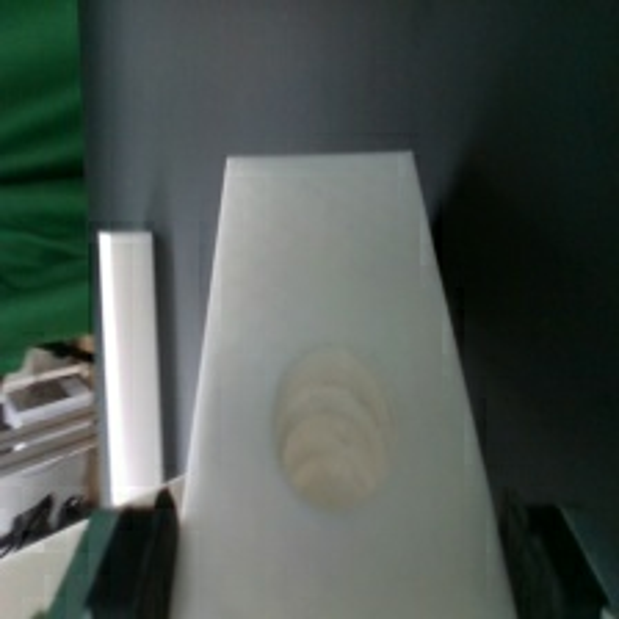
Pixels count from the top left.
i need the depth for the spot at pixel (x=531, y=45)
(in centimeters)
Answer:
12.0
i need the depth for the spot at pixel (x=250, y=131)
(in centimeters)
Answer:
22.2
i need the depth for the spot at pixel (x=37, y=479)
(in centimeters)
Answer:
261.1
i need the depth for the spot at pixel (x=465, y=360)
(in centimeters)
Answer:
14.0
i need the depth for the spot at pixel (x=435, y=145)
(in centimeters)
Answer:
14.4
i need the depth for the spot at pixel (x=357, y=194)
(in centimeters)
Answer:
10.1
